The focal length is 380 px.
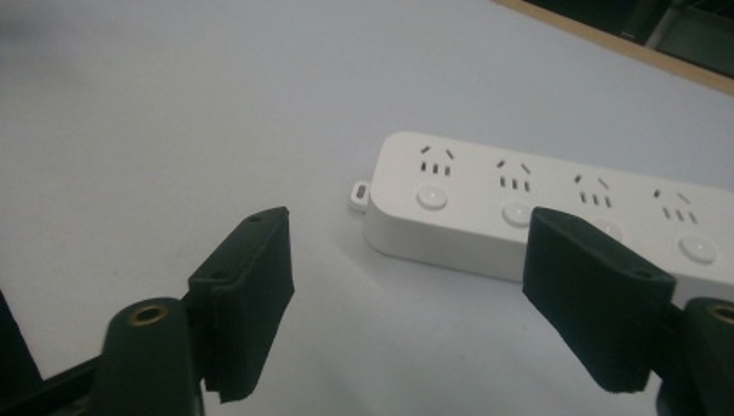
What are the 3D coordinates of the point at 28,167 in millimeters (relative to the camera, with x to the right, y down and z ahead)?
(-197, -23, 217)

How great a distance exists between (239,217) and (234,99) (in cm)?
11.6

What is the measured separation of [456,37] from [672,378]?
37.3 centimetres

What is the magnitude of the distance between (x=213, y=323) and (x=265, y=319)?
0.014 meters

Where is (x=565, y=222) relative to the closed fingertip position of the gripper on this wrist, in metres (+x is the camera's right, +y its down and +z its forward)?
(0.039, -0.003, -0.023)

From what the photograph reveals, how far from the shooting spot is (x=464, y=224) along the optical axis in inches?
6.79

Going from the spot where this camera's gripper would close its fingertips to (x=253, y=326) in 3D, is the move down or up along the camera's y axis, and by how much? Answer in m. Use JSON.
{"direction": "down", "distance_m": 0.017}

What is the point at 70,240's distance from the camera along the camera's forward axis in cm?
18.8

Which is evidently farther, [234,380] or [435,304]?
[435,304]

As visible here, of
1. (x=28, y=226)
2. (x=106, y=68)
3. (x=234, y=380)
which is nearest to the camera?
(x=234, y=380)

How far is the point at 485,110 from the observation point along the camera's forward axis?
0.294 meters

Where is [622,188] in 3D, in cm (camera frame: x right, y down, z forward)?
(13.5, -1.0, 19.7)

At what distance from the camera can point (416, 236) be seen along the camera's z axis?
0.178 metres

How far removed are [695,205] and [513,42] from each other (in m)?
0.250

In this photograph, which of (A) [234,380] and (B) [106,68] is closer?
(A) [234,380]

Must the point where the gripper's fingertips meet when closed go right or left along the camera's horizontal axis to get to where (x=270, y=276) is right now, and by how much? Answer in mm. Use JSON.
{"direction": "left", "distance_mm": 30}

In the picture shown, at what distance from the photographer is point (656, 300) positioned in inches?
2.62

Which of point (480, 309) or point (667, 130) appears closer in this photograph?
point (480, 309)

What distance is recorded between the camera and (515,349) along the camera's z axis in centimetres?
16.8

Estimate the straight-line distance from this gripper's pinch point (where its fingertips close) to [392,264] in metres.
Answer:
0.084

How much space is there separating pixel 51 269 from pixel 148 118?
0.120 m

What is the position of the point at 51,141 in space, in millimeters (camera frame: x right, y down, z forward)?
(-197, -41, 233)

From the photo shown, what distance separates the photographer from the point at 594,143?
0.276 metres

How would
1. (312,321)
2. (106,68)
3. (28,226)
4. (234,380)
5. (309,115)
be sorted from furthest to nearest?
1. (106,68)
2. (309,115)
3. (28,226)
4. (312,321)
5. (234,380)

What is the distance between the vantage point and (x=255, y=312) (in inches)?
2.91

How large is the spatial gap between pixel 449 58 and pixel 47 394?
356 mm

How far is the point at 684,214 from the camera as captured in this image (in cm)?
18.8
